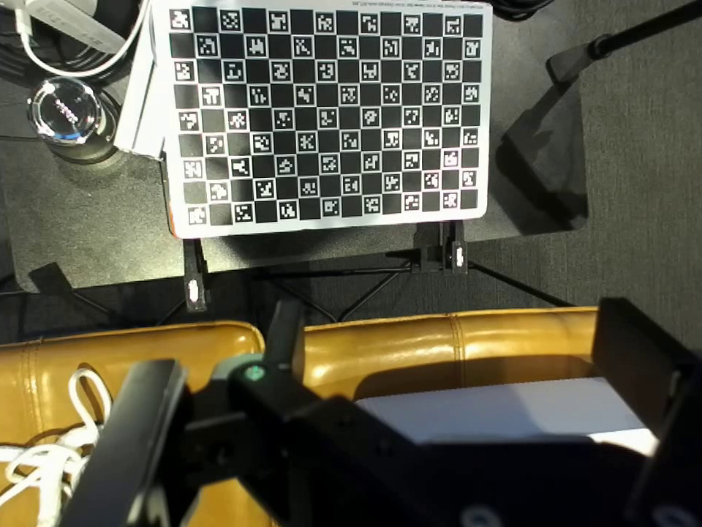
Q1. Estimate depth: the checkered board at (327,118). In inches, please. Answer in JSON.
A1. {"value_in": 18.9}

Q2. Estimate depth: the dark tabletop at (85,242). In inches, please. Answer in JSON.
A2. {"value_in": 20.0}

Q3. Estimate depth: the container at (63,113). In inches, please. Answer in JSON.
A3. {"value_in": 17.5}

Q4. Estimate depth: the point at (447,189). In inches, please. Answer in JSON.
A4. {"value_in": 20.7}

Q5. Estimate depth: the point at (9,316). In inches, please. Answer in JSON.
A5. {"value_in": 46.6}

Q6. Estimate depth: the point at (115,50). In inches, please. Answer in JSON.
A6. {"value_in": 19.3}

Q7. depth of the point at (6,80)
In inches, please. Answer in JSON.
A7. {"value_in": 19.2}

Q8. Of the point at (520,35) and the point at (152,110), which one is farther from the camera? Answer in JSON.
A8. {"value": "point at (520,35)"}

